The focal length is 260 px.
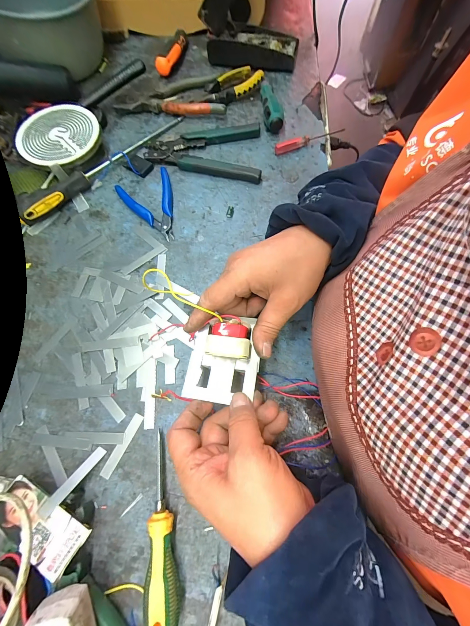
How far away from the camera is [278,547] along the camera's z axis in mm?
152

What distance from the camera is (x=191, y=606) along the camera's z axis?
0.232 meters

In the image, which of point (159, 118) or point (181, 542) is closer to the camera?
point (181, 542)

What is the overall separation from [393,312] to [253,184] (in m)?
0.296

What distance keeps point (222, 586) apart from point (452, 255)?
0.315 meters

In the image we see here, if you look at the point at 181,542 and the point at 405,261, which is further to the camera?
the point at 181,542

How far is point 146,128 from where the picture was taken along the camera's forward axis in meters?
0.448

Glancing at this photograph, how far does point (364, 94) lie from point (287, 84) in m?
1.839

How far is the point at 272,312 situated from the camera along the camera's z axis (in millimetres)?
246

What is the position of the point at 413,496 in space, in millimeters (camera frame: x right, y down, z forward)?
(107, 109, 157)

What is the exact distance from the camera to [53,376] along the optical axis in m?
0.305

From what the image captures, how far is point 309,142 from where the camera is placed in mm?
421

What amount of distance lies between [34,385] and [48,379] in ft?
0.050

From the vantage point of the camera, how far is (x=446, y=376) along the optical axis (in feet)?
0.483

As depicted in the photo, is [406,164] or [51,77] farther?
[51,77]

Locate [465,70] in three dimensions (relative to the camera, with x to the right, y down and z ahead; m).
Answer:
(0.167, -0.176, 0.191)

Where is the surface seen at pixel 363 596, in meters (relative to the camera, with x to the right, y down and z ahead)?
(0.072, 0.159, 0.147)

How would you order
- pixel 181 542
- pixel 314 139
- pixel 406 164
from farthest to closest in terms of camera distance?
pixel 314 139
pixel 181 542
pixel 406 164

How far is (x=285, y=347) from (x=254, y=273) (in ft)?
0.393

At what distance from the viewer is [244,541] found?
166 millimetres

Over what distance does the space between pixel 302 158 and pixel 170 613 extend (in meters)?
0.551

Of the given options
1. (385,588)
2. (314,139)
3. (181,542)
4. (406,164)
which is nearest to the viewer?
(385,588)

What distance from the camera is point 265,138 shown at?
434mm
